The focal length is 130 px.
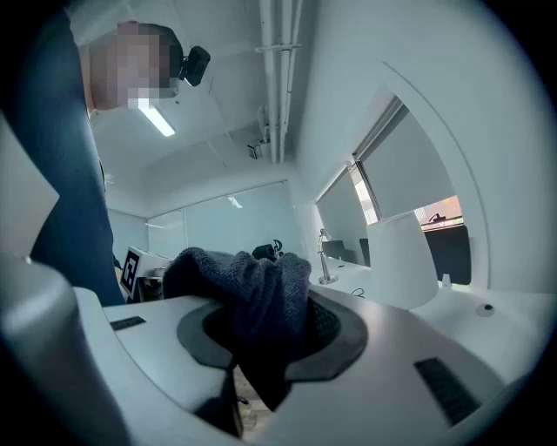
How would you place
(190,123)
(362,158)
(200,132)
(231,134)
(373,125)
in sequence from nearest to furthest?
(373,125)
(362,158)
(190,123)
(200,132)
(231,134)

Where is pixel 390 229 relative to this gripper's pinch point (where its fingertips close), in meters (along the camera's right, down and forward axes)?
(0.217, -0.037, 0.094)

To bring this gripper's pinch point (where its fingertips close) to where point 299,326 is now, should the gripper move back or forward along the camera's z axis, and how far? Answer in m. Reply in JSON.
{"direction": "back", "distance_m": 0.038}

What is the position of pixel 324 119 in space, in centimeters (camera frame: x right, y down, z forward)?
(47.2, -102.3, 109.8)

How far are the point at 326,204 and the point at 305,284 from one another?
2.137 metres

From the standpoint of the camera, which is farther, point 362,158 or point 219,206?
point 219,206

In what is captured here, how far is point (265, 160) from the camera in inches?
109.43

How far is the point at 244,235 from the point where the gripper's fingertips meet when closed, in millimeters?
2579

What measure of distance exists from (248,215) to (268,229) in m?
0.499

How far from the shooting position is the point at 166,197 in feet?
8.662

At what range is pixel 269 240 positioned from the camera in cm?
257.8

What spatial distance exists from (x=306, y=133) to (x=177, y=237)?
3277 millimetres

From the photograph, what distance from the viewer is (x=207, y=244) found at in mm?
2551

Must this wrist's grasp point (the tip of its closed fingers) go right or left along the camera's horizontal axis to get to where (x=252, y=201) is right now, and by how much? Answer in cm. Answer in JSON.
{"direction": "left", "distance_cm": 50.4}

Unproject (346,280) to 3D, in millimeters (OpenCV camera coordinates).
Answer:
(555, 475, 931)

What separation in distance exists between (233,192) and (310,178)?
1.593 metres

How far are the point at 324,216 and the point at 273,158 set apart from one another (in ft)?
5.122

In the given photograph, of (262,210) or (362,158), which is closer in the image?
(362,158)

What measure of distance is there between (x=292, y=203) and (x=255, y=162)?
49.03 inches

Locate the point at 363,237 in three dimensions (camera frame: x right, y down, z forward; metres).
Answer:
(0.885, 0.171, 1.212)

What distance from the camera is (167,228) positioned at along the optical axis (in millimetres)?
2577

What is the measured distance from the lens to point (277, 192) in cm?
270.9

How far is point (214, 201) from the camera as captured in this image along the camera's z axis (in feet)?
8.735

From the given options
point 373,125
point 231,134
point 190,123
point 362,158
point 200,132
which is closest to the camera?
point 373,125

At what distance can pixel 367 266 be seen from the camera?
0.980 metres

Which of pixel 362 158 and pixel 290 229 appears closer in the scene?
pixel 362 158

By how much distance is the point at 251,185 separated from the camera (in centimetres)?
271.2
